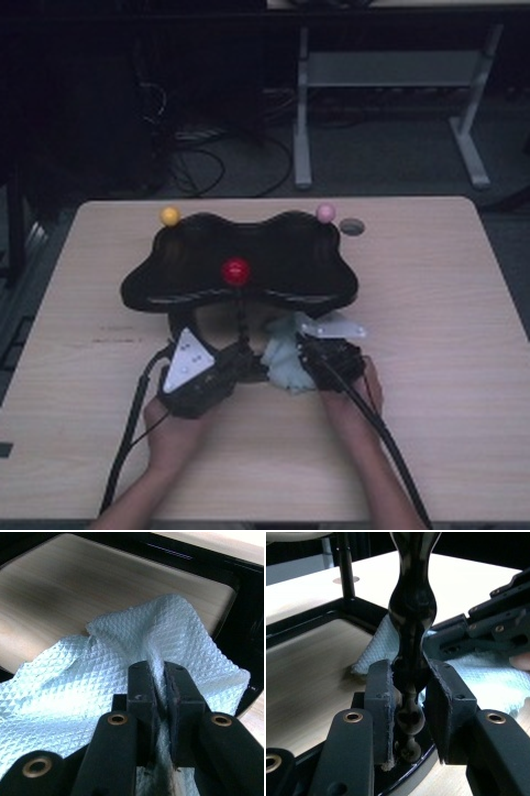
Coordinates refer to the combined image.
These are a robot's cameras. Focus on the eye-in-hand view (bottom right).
Can you measure the towel at pixel (485, 681) to the glossy turned post at pixel (411, 615), in m?

0.125 meters

From point (328, 666), how far is point (269, 583), in m?

1.610 meters

Let me know the depth of the glossy turned post at pixel (411, 615). I need it in m.

0.079 meters

Find the real distance, not the image one, between point (413, 584) and point (418, 569). I need it in m.

0.004 meters

